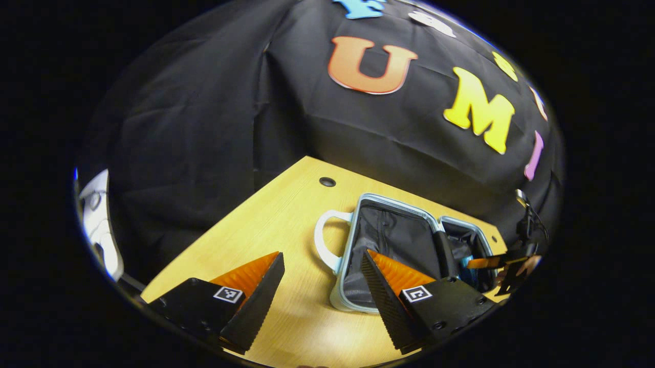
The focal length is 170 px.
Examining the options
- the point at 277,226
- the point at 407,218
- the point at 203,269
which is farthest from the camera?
the point at 407,218

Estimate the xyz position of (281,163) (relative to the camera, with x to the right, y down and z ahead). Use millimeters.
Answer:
(-182, -101, 626)

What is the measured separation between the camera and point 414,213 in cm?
34.3

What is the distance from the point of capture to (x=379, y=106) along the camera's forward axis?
43.7cm

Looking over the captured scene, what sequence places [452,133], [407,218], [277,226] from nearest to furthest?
[277,226] → [407,218] → [452,133]

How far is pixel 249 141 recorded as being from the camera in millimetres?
501

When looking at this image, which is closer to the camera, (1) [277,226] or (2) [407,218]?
(1) [277,226]

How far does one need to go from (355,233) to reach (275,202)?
0.611 feet

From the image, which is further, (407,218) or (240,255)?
(407,218)

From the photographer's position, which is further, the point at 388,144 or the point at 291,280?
the point at 388,144

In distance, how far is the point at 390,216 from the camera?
1.088 feet

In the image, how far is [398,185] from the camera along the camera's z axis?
0.55 m

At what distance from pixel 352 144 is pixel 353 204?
0.789ft

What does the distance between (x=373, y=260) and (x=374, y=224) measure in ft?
0.64

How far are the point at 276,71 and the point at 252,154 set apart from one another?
14.24 inches

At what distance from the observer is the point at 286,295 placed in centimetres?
17.1

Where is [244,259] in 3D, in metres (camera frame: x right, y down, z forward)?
(-0.127, 0.128, 0.203)

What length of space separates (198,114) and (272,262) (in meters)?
0.54

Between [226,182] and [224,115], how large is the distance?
0.28 m

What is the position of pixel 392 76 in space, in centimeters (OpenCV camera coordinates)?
(21.2, -40.1, 37.5)

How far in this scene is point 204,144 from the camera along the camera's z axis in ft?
1.35

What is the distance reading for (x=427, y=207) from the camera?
498 mm

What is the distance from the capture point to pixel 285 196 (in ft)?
1.21
